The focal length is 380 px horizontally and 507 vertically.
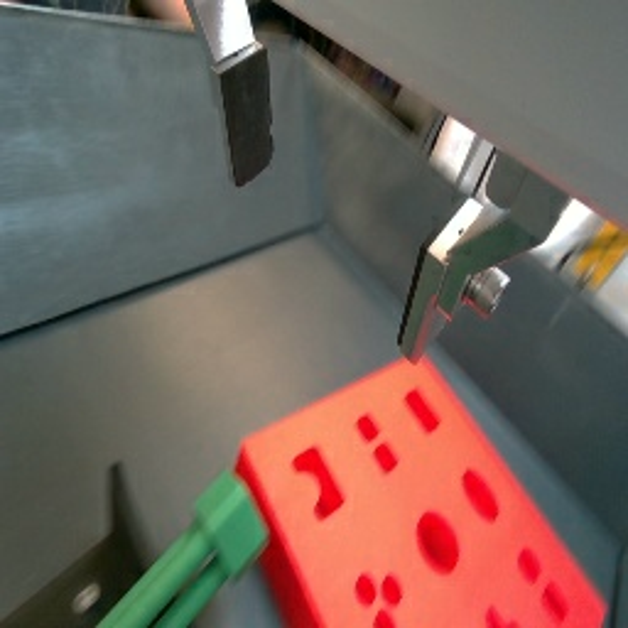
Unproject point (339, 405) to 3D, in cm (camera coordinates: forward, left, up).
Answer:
(34.4, -2.9, -6.2)

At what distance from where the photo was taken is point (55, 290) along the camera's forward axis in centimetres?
34.7

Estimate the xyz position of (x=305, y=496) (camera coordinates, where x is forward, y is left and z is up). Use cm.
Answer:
(28.2, 0.1, -10.1)

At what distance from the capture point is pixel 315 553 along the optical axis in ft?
0.858

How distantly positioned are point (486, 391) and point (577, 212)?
0.204m

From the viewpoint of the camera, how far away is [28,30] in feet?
1.127

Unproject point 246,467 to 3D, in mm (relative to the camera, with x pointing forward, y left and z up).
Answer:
(288, 45, -87)

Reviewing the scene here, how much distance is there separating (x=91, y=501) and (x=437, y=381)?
329mm

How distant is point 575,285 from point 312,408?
33.3cm

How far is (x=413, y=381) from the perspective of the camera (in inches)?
15.65

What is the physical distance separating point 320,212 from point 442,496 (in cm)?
37.9

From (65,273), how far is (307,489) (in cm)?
26.7

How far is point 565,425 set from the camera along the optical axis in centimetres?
45.1

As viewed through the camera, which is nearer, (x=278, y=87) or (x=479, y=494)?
(x=479, y=494)

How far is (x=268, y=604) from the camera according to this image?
0.919 ft

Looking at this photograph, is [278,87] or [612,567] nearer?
[612,567]

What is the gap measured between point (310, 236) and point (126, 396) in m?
0.328

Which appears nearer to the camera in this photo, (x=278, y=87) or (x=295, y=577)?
(x=295, y=577)

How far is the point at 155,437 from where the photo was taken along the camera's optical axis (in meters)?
0.322

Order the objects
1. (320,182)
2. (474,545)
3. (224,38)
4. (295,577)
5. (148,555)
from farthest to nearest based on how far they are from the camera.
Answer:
(320,182), (474,545), (295,577), (148,555), (224,38)

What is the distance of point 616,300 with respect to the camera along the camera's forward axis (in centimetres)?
46.1

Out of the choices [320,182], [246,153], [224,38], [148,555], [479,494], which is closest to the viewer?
[224,38]

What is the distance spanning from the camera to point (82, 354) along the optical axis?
0.342 meters
